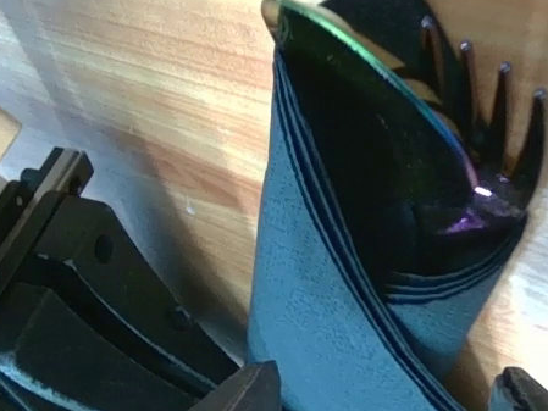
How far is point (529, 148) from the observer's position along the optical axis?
0.404 ft

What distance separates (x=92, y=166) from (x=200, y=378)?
69 mm

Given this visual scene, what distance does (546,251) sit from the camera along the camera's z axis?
5.35 inches

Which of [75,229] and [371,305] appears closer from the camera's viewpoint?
[371,305]

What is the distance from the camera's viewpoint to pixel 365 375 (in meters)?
0.193

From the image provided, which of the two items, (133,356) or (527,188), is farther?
(133,356)

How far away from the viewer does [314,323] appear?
0.189 m

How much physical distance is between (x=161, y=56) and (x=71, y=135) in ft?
0.240

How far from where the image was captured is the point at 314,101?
0.131 metres

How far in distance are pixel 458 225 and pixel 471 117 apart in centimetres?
2.1

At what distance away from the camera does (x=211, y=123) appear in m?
0.188

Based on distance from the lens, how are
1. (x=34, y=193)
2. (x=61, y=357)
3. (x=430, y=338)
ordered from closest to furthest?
(x=430, y=338) < (x=61, y=357) < (x=34, y=193)

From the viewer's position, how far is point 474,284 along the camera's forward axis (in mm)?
148

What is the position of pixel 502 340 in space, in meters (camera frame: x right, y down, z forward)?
(0.049, 0.029, 0.162)

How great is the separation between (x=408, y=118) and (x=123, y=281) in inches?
4.74

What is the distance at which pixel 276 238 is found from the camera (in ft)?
0.567

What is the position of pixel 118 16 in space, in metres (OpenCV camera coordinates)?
(-0.033, -0.041, 0.186)

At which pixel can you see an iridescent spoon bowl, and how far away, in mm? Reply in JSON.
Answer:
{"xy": [337, 49], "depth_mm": 118}
